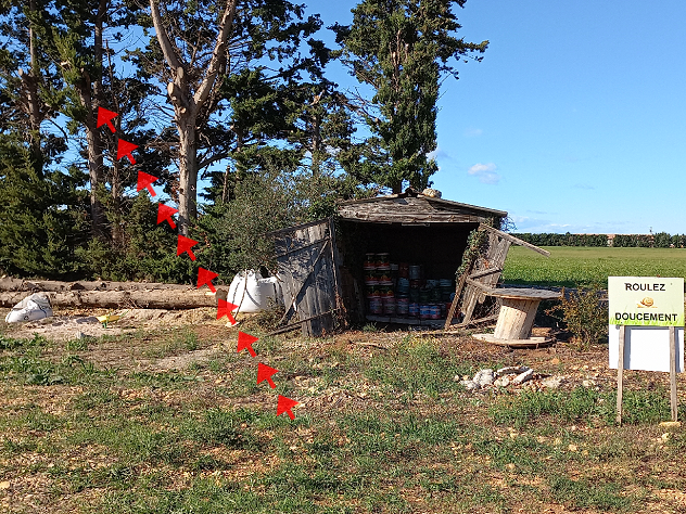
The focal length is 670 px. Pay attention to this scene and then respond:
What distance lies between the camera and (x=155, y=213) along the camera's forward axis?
21336 millimetres

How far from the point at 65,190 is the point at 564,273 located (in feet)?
76.5

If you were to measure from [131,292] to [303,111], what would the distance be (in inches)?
395

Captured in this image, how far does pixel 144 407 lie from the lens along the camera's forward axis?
807cm

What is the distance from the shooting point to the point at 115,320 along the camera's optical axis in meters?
16.3

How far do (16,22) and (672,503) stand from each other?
30.7 meters

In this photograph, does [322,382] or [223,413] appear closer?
[223,413]

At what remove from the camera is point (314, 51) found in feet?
89.0

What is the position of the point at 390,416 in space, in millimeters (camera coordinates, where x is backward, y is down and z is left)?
(-7364, 1766, -525)

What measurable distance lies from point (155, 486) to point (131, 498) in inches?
10.6

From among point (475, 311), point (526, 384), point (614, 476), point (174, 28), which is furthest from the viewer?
point (174, 28)

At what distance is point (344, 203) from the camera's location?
14.0 m

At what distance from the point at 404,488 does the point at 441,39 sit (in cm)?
2169

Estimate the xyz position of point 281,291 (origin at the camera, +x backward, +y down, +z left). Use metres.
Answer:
(-13.41, 0.68, 1.20)

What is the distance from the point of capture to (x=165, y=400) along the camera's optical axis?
27.6ft

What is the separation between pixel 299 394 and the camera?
853 centimetres

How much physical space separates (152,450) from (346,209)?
8.19 meters

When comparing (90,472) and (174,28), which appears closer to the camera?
(90,472)

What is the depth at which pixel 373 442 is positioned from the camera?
6.43 metres

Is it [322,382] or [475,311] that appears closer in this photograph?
[322,382]

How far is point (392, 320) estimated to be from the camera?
48.8 ft

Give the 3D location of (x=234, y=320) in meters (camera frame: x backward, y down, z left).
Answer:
(-14.64, 1.37, 2.31)

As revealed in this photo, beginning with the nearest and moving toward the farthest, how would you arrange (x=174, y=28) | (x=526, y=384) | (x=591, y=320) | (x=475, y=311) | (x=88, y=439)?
1. (x=88, y=439)
2. (x=526, y=384)
3. (x=591, y=320)
4. (x=475, y=311)
5. (x=174, y=28)
